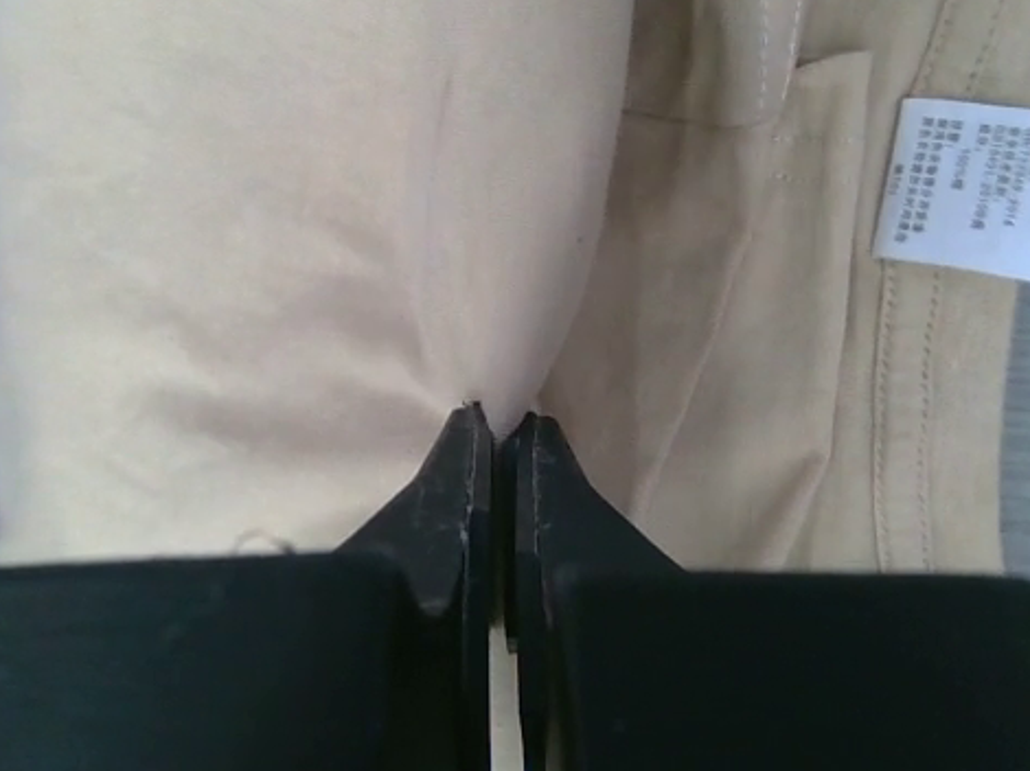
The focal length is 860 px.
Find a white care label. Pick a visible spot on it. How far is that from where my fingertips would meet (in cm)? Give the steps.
Where the fingertips would meet: pixel (511, 437), depth ≈ 14.9 cm
White care label: pixel (976, 187), depth ≈ 16.3 cm
Ahead = object depth − fingertip depth = 16.3 − 14.9 = 1.4 cm
Right of the fingertips ≈ 8.9 cm
Down from the fingertips ≈ -4.6 cm
Straight-line distance = √(ahead² + right² + down²) = √(1.4² + 8.9² + (-4.6)²) = 10.1 cm
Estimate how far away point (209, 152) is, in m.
0.211
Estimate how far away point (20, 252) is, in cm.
23.0
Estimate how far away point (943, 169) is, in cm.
16.5
